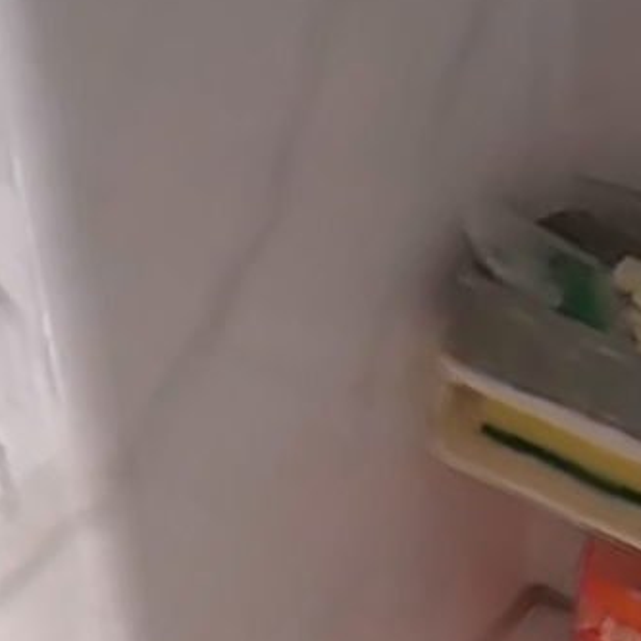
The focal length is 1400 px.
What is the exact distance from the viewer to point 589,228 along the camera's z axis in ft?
1.554

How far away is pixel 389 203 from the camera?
47.0cm

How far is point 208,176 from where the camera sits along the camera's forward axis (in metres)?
0.351

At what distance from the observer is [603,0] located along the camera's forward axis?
0.468 meters

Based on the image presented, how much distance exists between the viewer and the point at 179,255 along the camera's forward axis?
13.67 inches

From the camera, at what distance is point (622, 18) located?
46.1 cm

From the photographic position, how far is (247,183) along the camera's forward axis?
1.186ft

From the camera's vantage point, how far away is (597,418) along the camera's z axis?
1.352 feet

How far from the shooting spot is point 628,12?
458mm

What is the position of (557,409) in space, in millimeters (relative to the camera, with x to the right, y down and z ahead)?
(72, 27, 422)

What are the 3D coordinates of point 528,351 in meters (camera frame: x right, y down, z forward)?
(0.063, 0.009, 0.418)

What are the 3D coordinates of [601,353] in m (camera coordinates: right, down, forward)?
(0.082, 0.009, 0.406)
